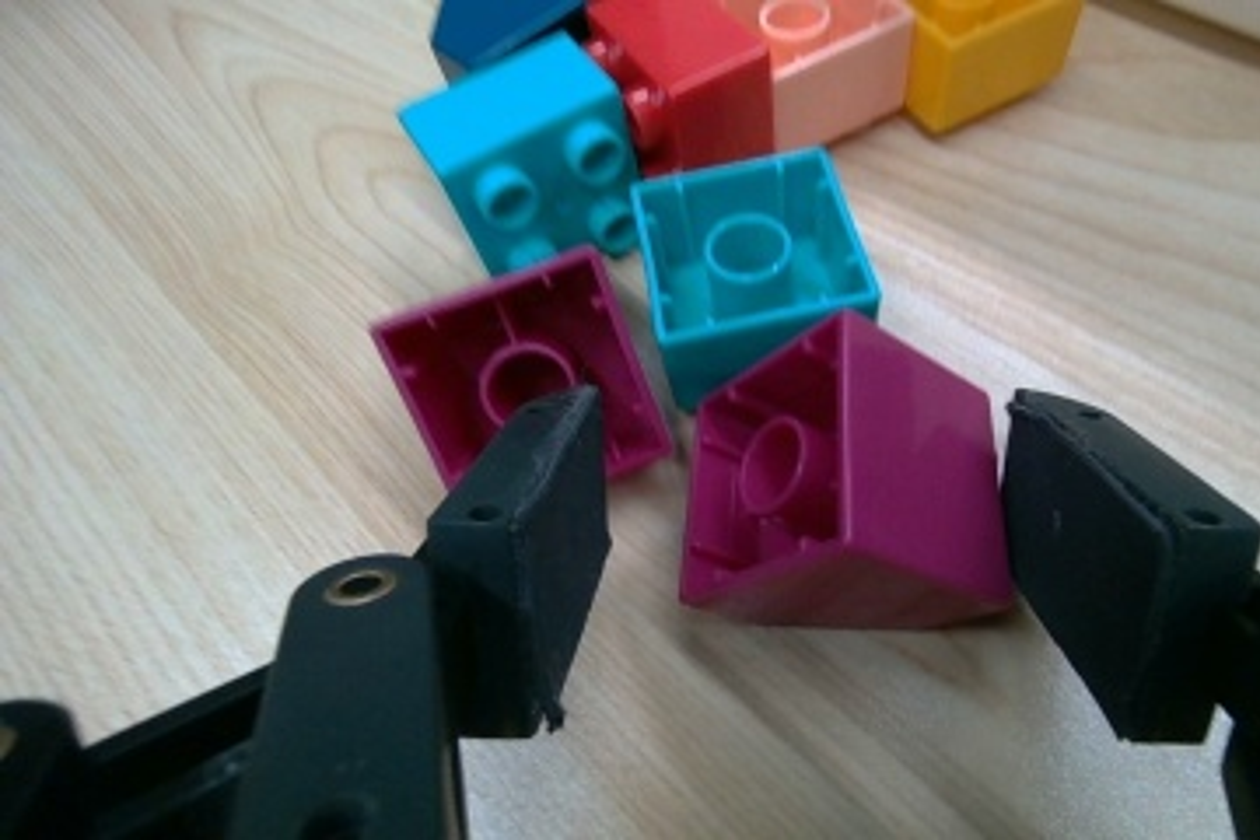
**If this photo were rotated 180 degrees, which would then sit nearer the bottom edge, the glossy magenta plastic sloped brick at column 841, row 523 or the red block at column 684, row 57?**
the red block

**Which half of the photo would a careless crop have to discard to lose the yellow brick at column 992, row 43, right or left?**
right

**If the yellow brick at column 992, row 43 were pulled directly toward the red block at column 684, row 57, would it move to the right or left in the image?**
left

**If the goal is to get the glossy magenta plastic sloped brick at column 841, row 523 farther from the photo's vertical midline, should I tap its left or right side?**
left

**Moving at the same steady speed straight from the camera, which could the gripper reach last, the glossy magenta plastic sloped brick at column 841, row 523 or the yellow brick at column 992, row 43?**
the yellow brick

